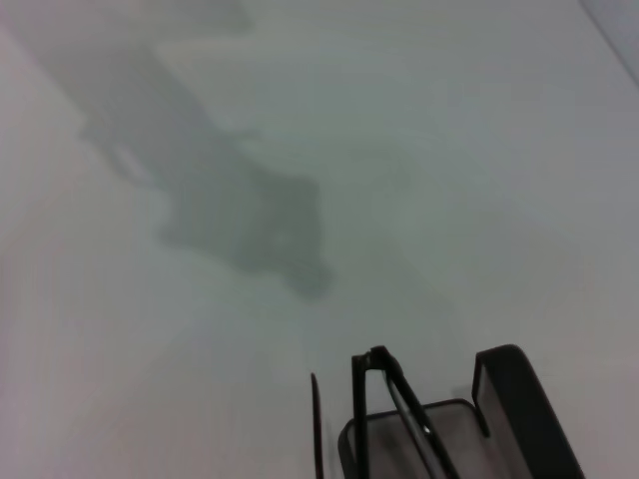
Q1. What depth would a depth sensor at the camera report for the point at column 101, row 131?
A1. 12.5 inches

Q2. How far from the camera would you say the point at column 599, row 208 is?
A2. 15.1 inches

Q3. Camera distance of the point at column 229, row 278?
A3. 11.3 inches

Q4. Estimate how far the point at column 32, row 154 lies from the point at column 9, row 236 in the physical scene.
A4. 1.9 inches

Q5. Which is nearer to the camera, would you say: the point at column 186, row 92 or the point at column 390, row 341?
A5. the point at column 390, row 341

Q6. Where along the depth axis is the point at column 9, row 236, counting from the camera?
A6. 10.9 inches

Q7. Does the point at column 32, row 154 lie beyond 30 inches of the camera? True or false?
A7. false

